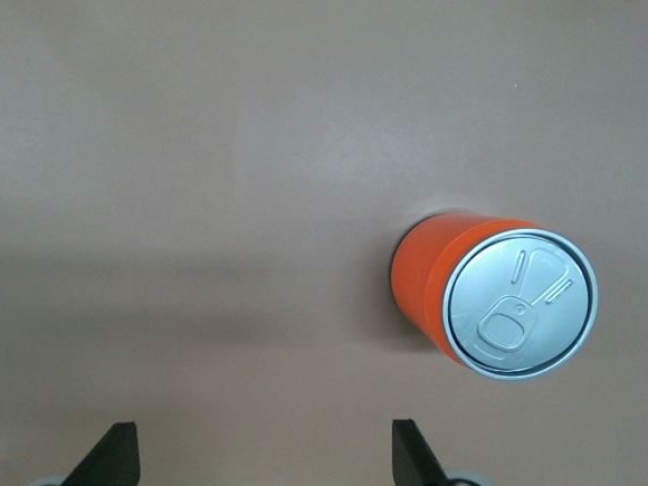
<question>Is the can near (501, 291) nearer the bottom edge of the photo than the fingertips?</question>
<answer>No.</answer>
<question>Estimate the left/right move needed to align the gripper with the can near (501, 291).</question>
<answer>Roughly 9.0 in right for the can near (501, 291).</answer>
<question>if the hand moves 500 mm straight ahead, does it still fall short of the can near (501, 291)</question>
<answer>No.</answer>
